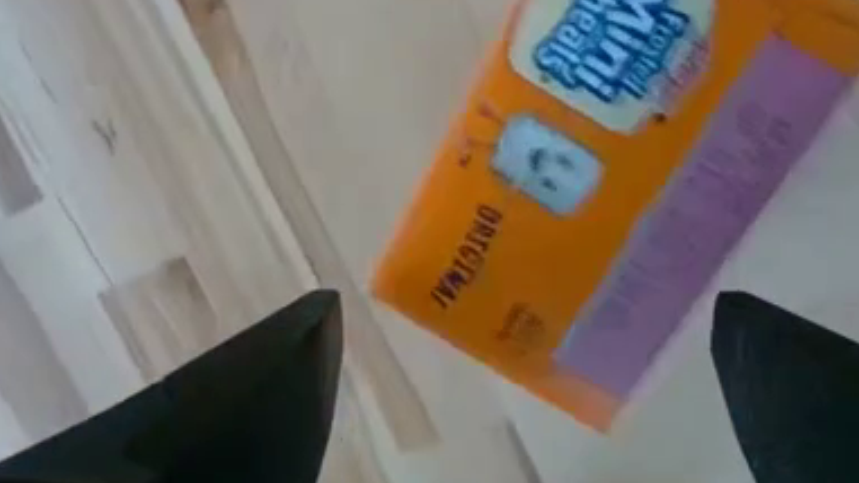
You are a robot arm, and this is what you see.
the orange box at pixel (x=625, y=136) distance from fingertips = 31 millimeters
